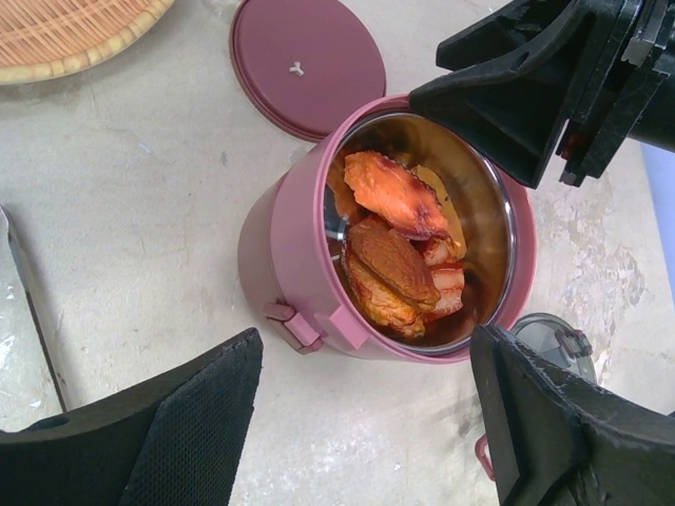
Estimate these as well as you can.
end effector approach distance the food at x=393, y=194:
12.5cm.
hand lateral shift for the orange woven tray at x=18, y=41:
Left 22.2cm.
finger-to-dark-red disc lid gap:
31.1cm.
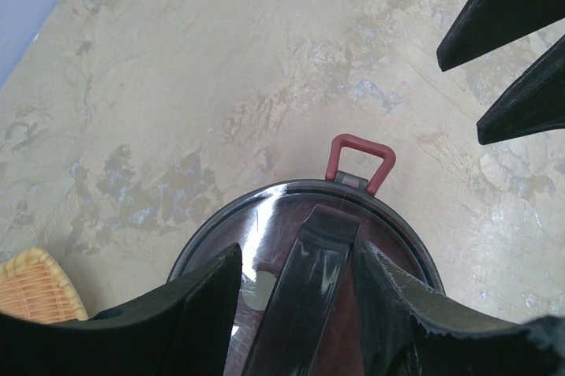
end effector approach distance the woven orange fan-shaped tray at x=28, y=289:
6.6cm.
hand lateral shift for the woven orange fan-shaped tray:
Left 27.7cm.
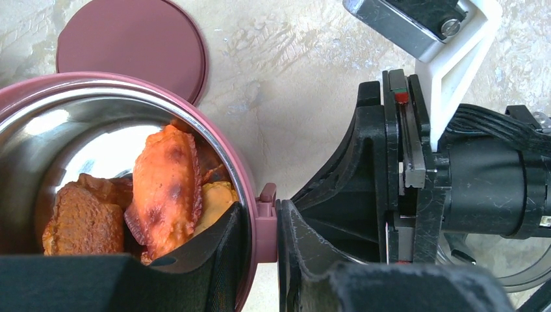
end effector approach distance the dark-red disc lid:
18.3cm.
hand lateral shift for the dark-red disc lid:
Left 13.4cm.
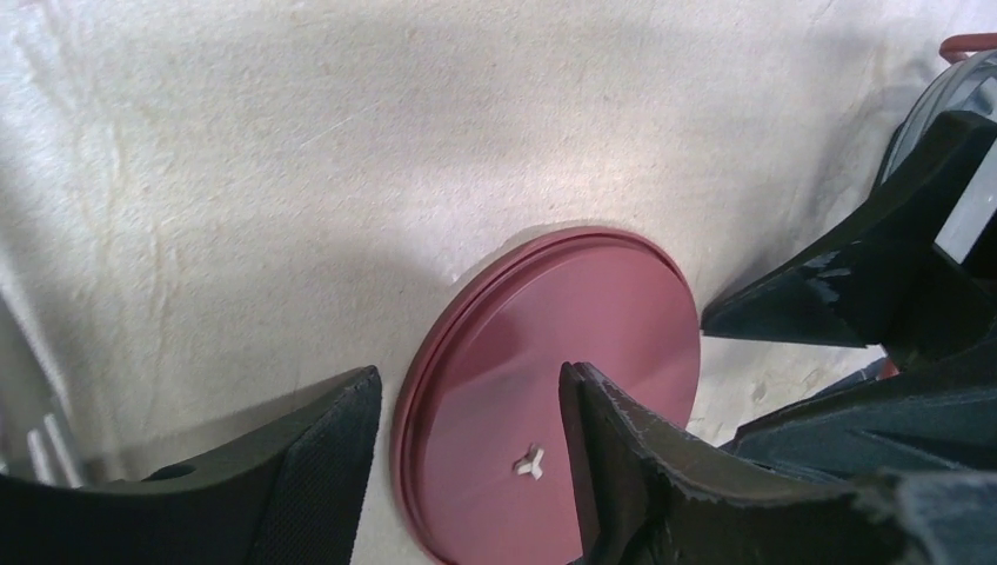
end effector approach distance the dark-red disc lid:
3.3cm.
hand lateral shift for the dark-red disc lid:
Right 3.5cm.
